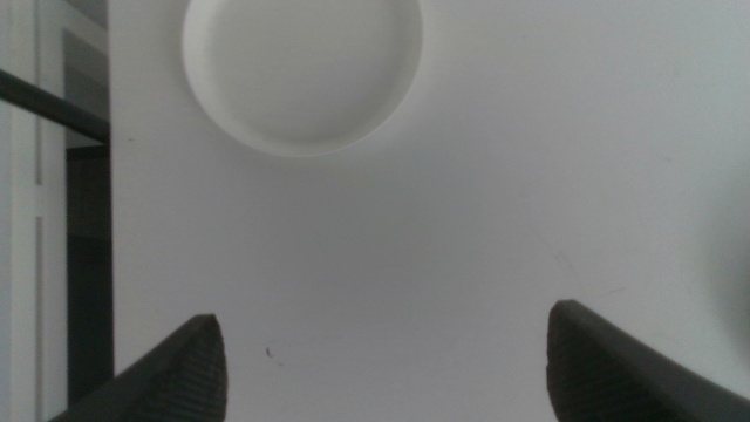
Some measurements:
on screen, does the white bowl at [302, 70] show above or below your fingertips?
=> above
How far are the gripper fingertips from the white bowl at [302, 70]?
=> 333 mm
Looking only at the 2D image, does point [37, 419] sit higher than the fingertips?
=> no
